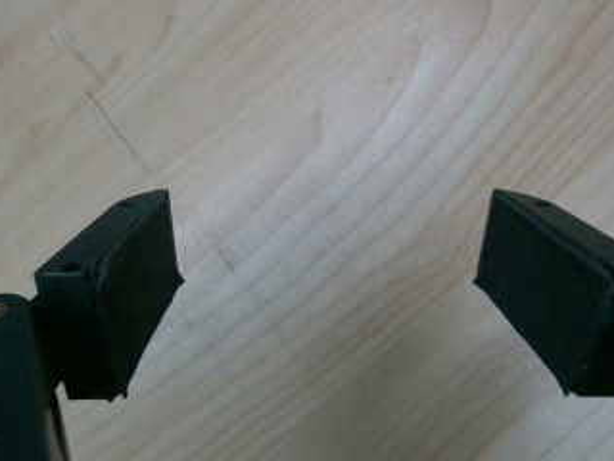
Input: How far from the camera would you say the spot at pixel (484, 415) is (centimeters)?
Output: 12.3 cm, roughly.
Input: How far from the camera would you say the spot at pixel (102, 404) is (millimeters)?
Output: Its depth is about 150 mm.
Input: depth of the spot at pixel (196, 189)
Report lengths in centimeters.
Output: Estimated at 16.9 cm.
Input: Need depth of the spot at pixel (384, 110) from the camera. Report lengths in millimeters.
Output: Around 162 mm.
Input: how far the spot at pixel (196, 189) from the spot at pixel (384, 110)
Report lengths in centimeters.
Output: They're about 8.1 cm apart.
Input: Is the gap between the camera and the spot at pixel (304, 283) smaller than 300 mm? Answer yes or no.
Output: yes
